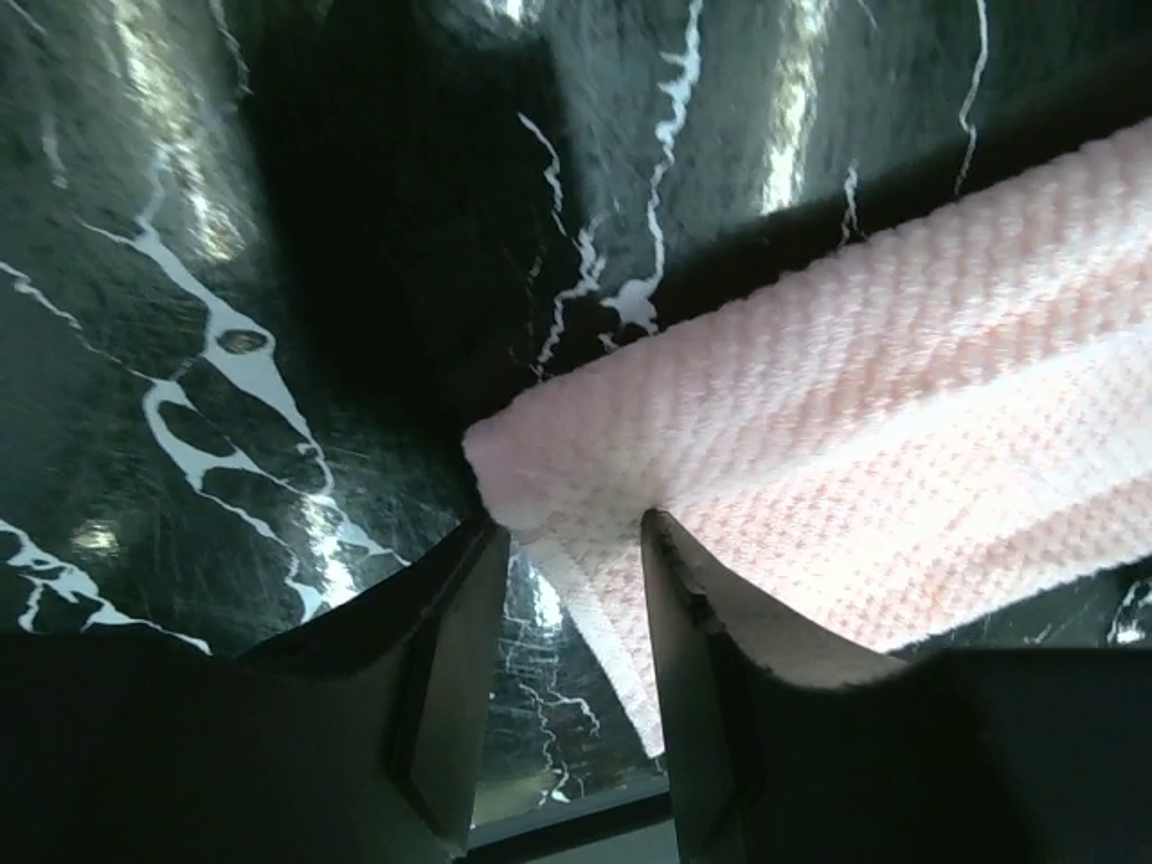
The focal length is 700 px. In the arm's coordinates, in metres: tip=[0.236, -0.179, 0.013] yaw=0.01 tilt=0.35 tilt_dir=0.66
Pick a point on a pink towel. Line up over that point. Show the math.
Pink towel: at (902, 436)
Spot straight below the gripper: (569, 529)
Gap right in the image ≈ 0.067 m
Gap up in the image ≈ 0.020 m
Image right, in the arm's axes = (cos(yaw), sin(yaw)) = (cos(0.01), sin(0.01)) = (1.000, 0.010)
Image up, in the arm's axes = (-sin(yaw), cos(yaw)) = (-0.010, 1.000)
Move = gap right × image right + gap up × image up = 0.067 × (1.000, 0.010) + 0.020 × (-0.010, 1.000) = (0.067, 0.021) m
New position = tip + move = (0.236, -0.179) + (0.067, 0.021) = (0.303, -0.158) m
Length of the move = √(0.067² + 0.021²) = 0.070 m
Lined up already (within 0.02 m)? 0.070 ≥ 0.02, so no
